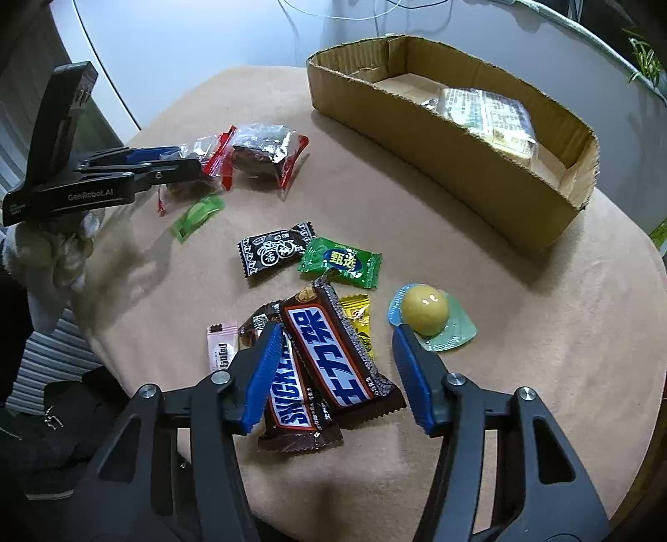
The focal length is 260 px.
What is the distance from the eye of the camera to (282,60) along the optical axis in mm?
468

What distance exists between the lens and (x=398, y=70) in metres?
0.26

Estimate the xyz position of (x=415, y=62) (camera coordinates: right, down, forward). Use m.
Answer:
(0.105, -0.263, 0.247)

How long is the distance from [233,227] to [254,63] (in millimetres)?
487

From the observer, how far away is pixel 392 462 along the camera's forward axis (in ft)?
0.34

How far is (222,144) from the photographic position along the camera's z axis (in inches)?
7.32

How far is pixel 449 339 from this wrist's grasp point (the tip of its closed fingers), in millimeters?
64

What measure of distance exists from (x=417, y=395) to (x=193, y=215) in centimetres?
20.0

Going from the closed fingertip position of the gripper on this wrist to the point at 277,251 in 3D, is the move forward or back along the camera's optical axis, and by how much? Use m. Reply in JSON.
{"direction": "forward", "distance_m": 0.026}

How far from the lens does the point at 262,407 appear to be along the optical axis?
7.7cm

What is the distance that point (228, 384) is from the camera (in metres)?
0.07

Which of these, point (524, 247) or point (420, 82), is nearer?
point (524, 247)

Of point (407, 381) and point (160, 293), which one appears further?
point (160, 293)

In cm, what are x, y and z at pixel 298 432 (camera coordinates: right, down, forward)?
(-1.8, 8.2, 10.4)

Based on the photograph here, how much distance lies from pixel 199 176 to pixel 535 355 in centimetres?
27.9

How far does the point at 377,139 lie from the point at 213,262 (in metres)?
0.16

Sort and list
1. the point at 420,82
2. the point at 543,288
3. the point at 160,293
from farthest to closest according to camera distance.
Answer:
the point at 420,82 > the point at 160,293 > the point at 543,288

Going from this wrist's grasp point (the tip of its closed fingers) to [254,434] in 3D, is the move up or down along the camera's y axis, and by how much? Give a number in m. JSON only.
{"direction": "down", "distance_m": 0.060}

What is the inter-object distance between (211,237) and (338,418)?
152 millimetres

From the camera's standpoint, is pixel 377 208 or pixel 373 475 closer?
pixel 373 475

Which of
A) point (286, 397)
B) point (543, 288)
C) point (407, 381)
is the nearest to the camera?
point (407, 381)

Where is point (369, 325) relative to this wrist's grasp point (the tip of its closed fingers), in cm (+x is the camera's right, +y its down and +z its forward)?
(1.9, -0.2, 1.2)

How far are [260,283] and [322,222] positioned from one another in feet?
0.19

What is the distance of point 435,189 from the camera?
181 millimetres

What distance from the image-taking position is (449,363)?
12.7cm

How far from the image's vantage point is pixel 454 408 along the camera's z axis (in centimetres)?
6.2

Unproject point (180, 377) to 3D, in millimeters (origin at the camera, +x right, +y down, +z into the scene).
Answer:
(-100, 74, 133)
